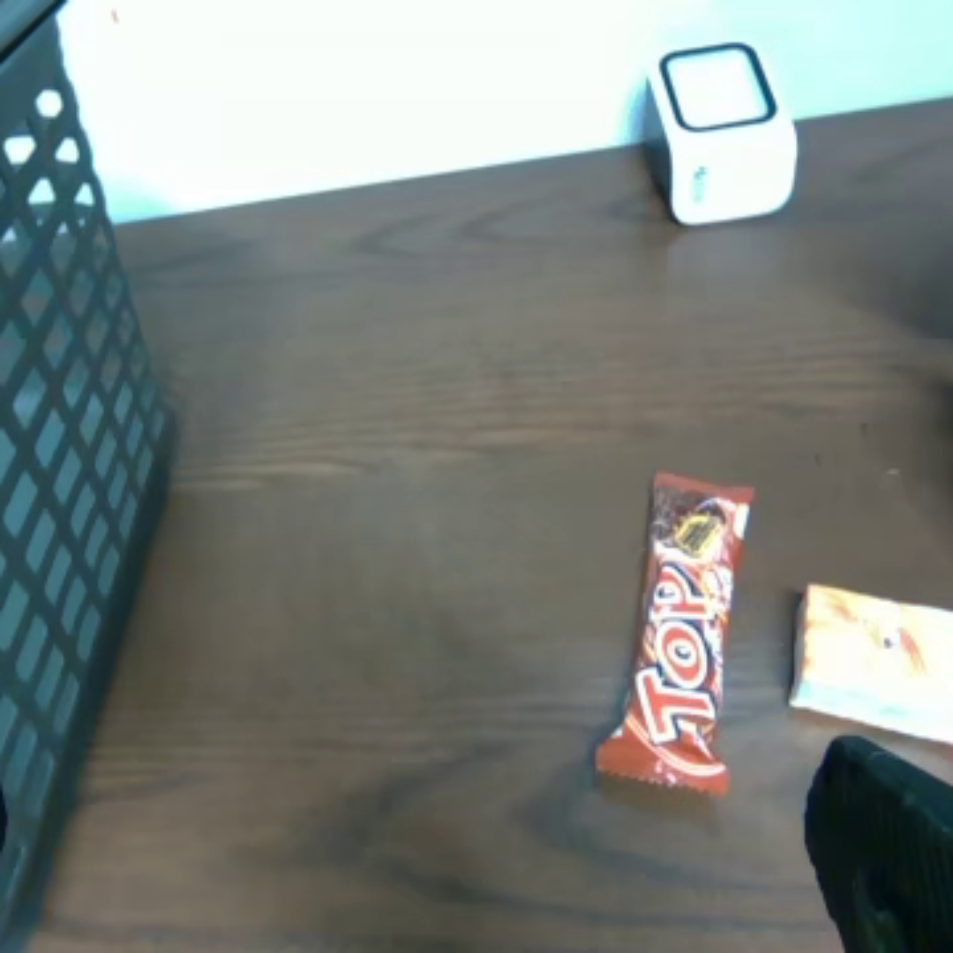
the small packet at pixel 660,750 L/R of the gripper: Right
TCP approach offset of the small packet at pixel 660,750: 20.5 centimeters
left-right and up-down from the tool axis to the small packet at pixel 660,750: 11.1 centimeters to the right, then 19.1 centimeters down
